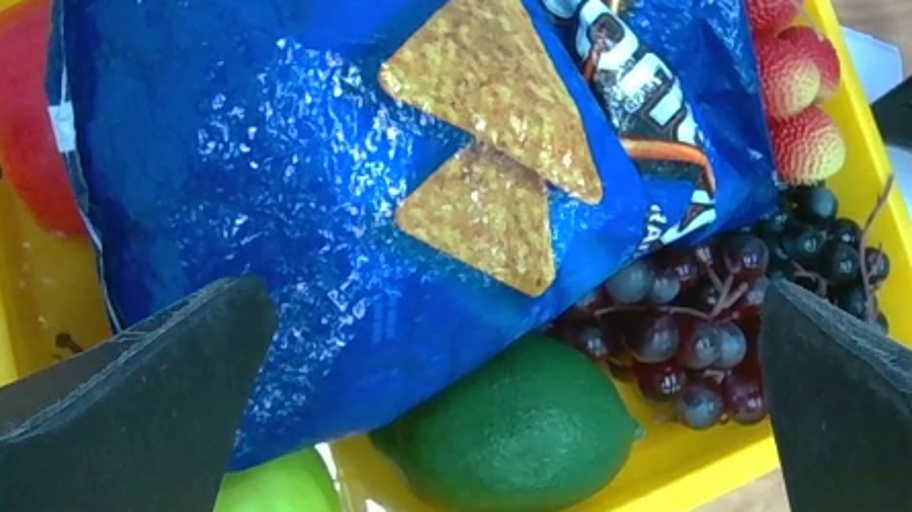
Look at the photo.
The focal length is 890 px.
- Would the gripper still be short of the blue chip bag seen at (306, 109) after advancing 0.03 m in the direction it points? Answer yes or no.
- yes
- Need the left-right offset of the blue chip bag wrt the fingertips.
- left by 0.049 m
